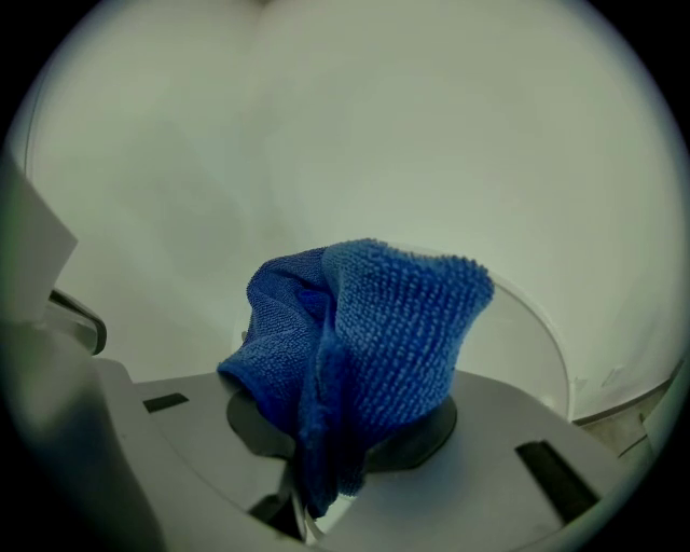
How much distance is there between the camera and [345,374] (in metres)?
0.056

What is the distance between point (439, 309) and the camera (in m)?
0.044

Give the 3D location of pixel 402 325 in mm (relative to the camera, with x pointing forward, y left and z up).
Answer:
(47, -18, -16)

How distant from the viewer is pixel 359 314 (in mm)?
55

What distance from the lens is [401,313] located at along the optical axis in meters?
0.048

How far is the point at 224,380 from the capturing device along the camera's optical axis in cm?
5.4

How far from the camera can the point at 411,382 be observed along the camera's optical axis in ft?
0.145

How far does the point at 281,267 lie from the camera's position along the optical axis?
107 millimetres

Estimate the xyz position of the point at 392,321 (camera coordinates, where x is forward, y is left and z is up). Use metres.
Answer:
(0.048, -0.015, -0.015)

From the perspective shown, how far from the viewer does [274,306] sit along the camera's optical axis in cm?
9.2

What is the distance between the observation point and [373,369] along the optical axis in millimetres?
49
